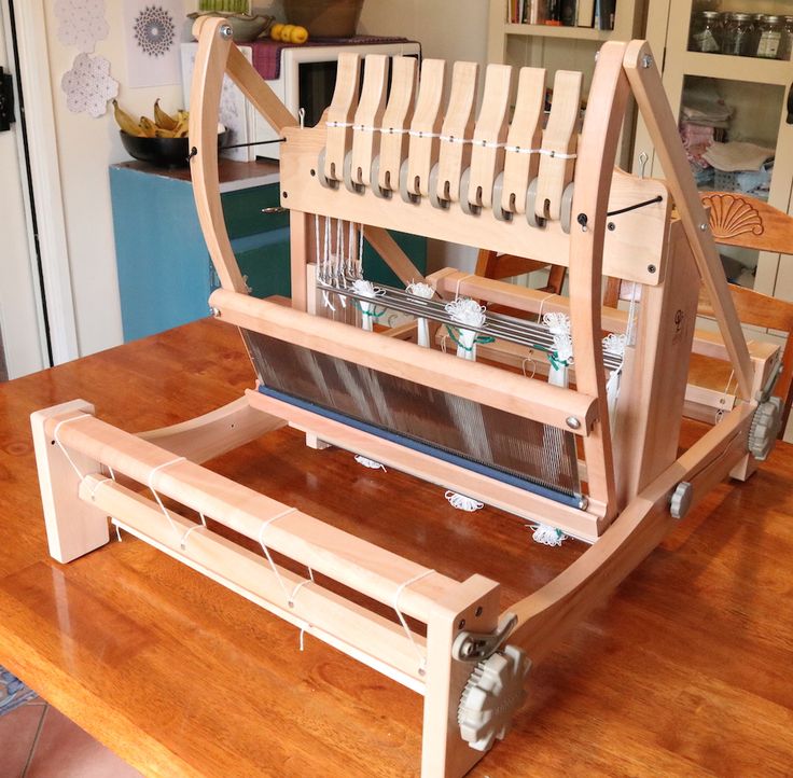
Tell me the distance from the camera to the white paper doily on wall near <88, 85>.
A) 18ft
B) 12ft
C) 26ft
B

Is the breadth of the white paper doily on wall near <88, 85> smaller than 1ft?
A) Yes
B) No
A

